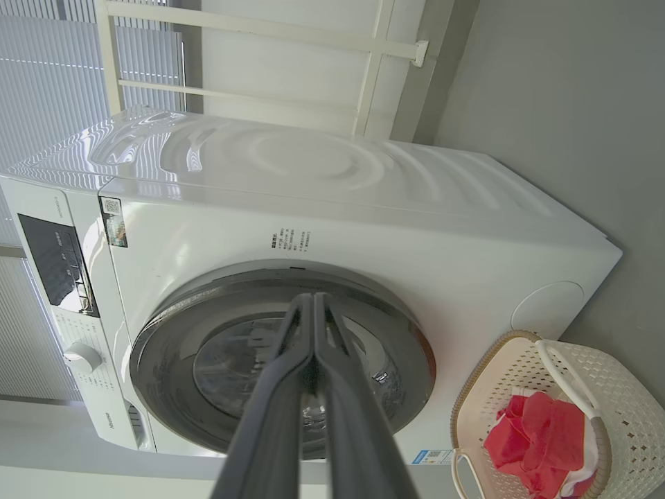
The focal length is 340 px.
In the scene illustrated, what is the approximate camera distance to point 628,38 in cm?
55.8

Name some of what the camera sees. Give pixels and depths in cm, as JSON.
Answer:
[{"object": "whole washer", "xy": [345, 208], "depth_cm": 44.8}, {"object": "basket", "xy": [643, 429], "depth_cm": 36.0}]

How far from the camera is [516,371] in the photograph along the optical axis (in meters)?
0.553

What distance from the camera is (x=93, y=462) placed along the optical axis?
163.5 cm

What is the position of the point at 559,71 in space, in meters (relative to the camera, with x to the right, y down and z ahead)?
(0.430, -0.338, 0.702)

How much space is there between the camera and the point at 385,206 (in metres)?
0.476

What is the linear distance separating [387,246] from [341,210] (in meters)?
0.075

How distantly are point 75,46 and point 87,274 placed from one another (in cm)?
115.6

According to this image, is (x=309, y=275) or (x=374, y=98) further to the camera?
(x=374, y=98)

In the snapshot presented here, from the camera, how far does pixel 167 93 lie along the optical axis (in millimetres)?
1231

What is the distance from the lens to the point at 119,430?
0.611 metres

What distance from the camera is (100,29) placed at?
3.194 feet

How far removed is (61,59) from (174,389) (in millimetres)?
1297

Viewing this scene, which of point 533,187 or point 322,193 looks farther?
point 533,187

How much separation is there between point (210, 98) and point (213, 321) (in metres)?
1.075

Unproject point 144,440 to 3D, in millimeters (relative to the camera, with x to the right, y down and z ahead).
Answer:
(-387, 392, 636)

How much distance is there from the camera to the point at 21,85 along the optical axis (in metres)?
1.157

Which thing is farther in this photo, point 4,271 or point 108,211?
point 4,271
